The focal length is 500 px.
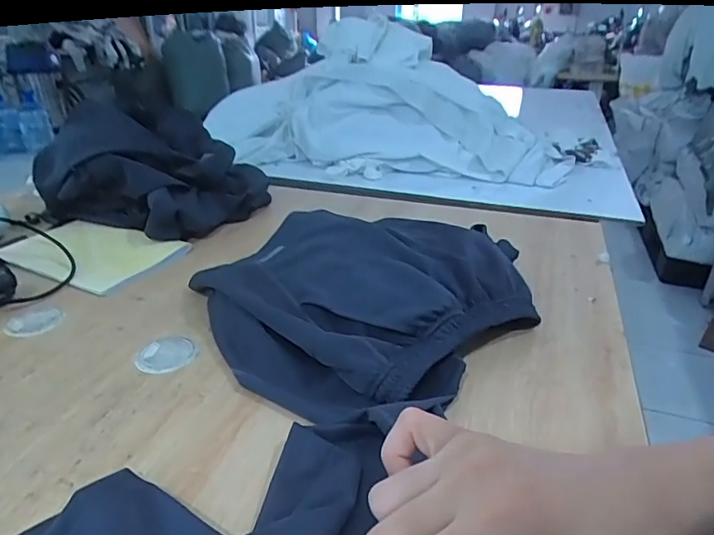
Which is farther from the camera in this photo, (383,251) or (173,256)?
(173,256)

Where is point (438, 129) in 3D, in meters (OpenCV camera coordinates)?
(0.195, -0.330, 1.207)

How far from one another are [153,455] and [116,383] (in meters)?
0.12

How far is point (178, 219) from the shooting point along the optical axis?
811 mm

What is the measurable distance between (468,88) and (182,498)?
3.815ft

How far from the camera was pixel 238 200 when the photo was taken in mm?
927

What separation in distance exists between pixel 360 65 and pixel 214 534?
111.1 cm

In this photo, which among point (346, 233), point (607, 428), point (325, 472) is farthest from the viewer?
point (346, 233)

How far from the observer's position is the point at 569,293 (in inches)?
27.38

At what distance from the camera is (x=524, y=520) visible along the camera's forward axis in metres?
0.17

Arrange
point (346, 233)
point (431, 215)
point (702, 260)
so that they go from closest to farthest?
point (346, 233), point (431, 215), point (702, 260)

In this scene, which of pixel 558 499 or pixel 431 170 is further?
pixel 431 170

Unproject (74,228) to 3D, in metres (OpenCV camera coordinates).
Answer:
(-0.476, -0.065, 0.848)

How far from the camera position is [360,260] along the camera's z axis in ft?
2.05

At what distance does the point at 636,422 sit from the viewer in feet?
1.56

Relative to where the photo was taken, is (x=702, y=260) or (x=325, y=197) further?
(x=702, y=260)

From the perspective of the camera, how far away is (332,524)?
36.7 cm

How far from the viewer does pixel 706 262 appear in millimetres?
2188

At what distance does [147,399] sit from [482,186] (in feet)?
2.86

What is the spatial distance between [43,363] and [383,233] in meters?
0.44

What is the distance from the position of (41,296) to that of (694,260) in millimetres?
2463

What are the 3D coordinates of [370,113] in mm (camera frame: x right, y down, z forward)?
(33, -373, 1223)

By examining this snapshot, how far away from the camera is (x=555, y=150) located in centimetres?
126.7
